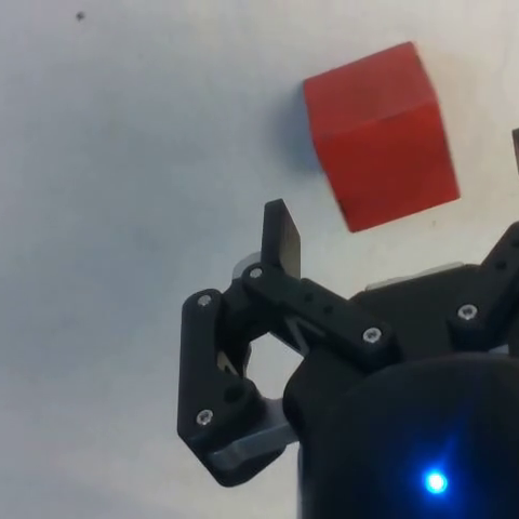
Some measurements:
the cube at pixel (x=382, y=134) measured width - 4.8 cm
